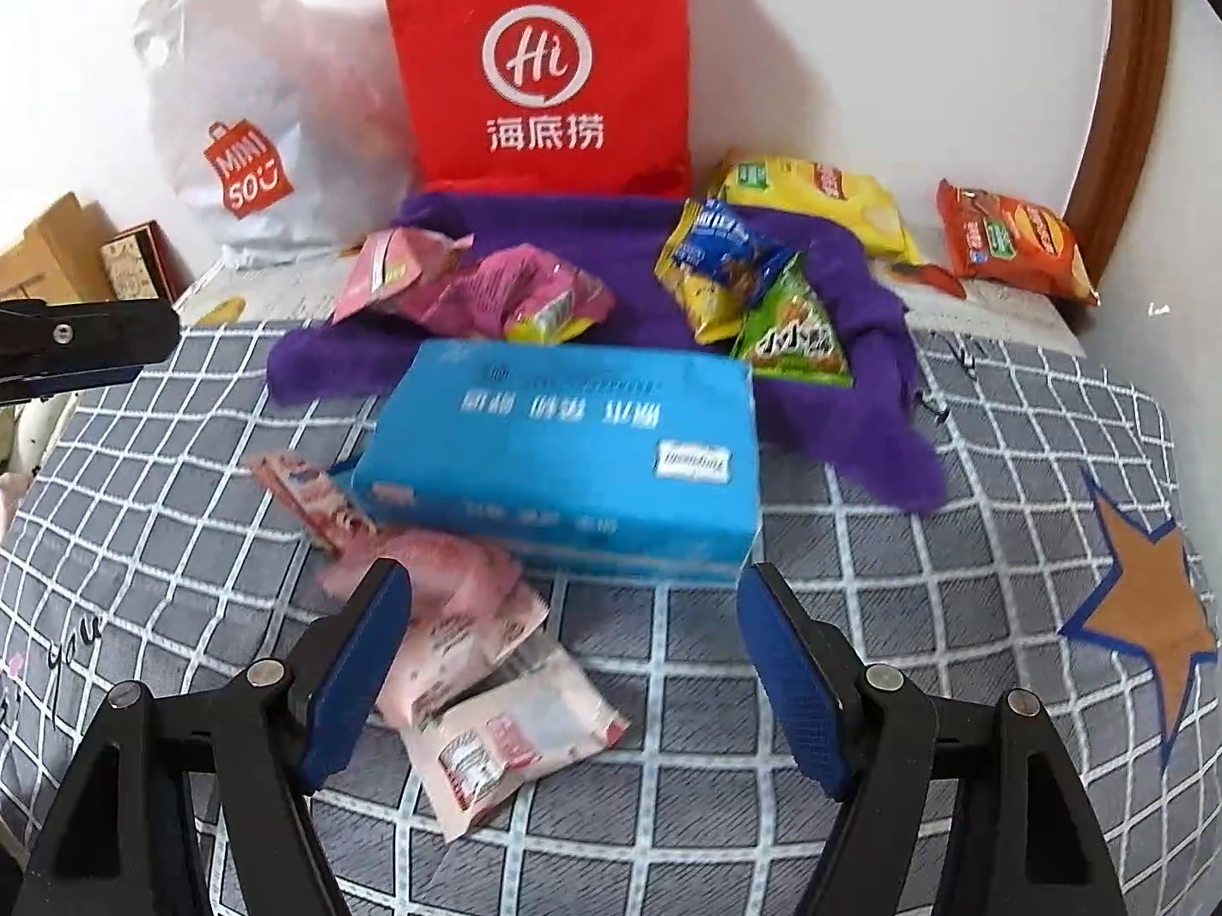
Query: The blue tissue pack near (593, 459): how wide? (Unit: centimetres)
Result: Best guess: 9.2 centimetres.
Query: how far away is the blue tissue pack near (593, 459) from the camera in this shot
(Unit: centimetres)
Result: Somewhere near 19.0 centimetres.
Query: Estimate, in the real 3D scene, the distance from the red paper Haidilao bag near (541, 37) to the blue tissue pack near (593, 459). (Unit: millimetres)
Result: Somewhere around 323 millimetres.
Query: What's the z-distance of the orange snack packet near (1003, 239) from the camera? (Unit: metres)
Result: The camera is 0.349 metres from the orange snack packet near (1003, 239).
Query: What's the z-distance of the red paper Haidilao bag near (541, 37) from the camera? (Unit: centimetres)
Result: Its depth is about 31.0 centimetres.
